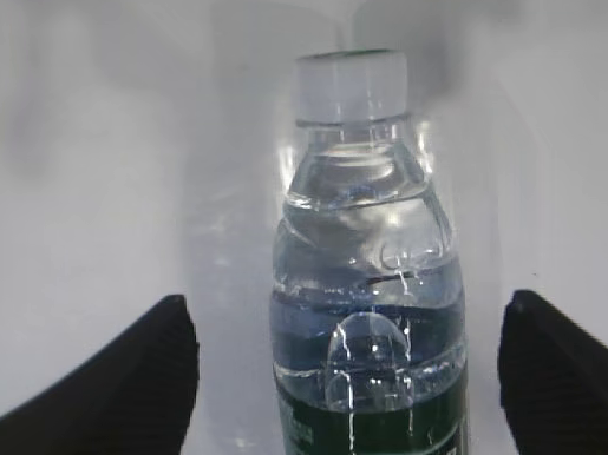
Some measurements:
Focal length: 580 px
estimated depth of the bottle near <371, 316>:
0.155 m
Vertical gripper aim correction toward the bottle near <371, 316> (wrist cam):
down
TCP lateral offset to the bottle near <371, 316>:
0.008 m right
